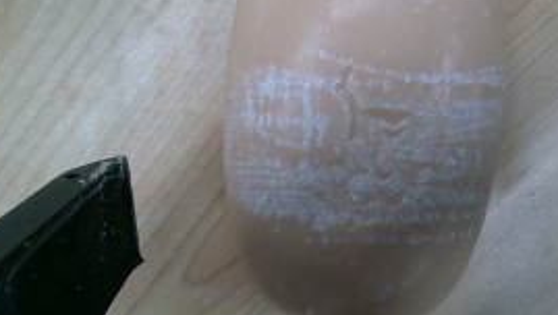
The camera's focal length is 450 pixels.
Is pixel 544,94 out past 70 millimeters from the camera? yep
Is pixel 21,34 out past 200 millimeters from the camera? nope
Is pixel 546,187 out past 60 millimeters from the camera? yep
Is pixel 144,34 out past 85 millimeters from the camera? yep
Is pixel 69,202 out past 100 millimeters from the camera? nope
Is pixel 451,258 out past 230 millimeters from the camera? nope
